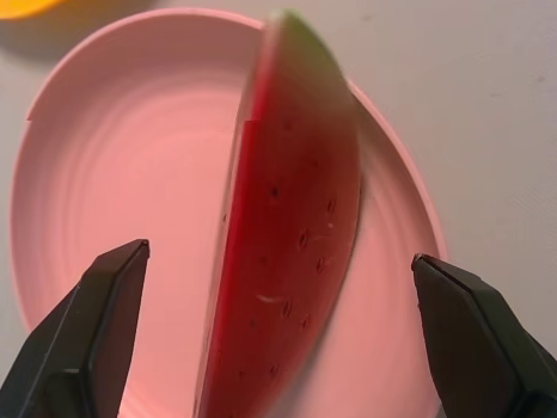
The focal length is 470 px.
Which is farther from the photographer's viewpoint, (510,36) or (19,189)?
(19,189)

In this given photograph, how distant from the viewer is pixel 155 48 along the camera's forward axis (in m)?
0.173

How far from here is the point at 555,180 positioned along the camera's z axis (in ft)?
0.462

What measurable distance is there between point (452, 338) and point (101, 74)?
0.520 feet

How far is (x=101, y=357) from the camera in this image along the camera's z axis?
82 mm

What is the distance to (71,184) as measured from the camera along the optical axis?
0.215 metres

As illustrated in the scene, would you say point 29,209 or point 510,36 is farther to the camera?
point 29,209

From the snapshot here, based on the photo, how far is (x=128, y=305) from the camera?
0.103 meters

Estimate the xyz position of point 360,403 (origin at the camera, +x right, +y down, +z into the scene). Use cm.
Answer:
(3.0, 7.1, 17.1)

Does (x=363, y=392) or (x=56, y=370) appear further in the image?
(x=363, y=392)

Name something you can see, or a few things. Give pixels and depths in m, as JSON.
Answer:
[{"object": "pink plate", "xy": [134, 166], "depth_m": 0.205}]

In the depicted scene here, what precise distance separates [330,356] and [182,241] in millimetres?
77

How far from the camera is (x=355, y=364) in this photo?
0.171 metres

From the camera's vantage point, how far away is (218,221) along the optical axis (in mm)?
190

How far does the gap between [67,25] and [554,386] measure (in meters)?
0.226

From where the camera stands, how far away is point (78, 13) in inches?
8.26

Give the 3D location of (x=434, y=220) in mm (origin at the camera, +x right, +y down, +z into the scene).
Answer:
(47, 4, 147)
